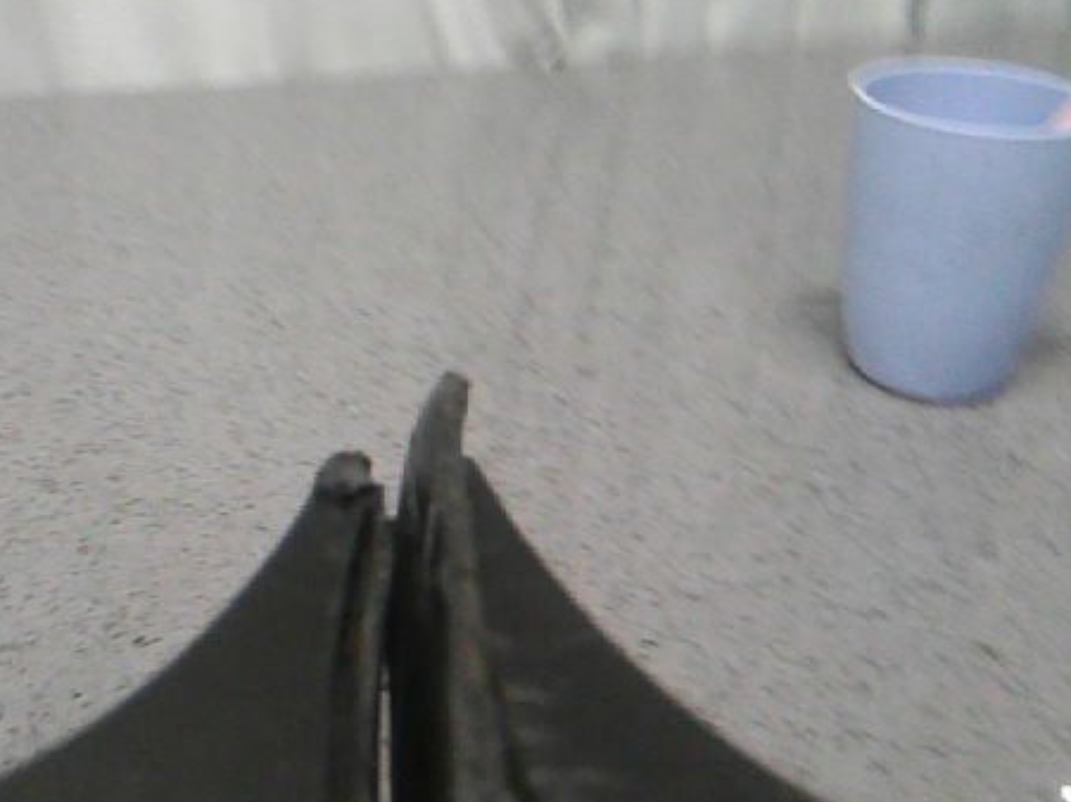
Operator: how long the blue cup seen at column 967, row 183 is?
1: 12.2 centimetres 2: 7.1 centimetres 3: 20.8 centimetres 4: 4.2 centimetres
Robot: 1
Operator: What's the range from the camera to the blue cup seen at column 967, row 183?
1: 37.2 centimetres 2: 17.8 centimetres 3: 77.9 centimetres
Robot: 1
